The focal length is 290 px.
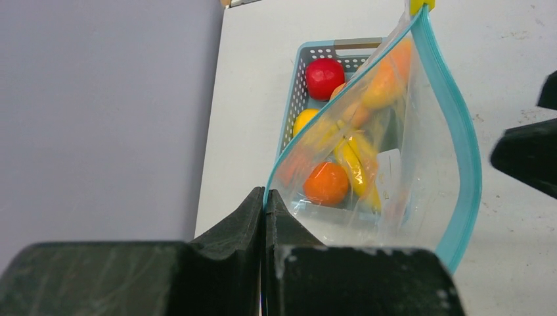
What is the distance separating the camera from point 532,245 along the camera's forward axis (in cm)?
39.1

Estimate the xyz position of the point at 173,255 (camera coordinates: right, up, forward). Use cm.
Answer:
(-1.2, -1.1, 3.4)

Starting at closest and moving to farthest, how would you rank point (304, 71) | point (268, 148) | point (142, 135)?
point (142, 135) → point (304, 71) → point (268, 148)

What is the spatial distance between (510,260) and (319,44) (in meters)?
0.444

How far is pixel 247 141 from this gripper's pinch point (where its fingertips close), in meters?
0.461

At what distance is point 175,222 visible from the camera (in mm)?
571

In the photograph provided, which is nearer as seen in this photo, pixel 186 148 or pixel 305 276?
pixel 305 276

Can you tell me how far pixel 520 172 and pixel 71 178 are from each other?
465 mm

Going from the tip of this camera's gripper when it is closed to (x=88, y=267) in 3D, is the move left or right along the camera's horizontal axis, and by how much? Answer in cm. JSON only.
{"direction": "left", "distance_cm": 1.6}

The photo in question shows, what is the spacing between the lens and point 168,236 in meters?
0.552

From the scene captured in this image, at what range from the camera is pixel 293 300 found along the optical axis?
0.096 feet

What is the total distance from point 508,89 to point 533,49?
7.7 cm

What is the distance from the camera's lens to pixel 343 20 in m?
0.598

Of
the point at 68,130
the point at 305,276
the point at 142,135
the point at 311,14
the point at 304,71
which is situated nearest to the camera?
the point at 305,276

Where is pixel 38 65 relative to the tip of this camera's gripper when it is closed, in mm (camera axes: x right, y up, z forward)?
(-293, 137, 201)

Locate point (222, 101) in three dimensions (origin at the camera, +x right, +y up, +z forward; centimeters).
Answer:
(-12.4, 13.9, 65.6)

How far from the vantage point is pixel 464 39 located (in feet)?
1.635

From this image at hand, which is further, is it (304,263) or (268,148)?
(268,148)

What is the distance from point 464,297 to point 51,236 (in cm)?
56.7

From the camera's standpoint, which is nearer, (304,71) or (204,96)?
(304,71)

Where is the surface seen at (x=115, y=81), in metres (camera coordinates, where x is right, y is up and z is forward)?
(-0.259, 0.127, 0.451)

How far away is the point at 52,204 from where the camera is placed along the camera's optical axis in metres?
0.361

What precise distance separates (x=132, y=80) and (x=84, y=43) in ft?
0.296

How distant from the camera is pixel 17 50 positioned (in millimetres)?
331

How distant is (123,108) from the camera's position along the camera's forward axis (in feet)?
1.529

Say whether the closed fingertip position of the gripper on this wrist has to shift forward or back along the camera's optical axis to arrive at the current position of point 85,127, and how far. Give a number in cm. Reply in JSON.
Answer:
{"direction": "forward", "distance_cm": 25.5}

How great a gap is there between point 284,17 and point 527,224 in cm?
60.1
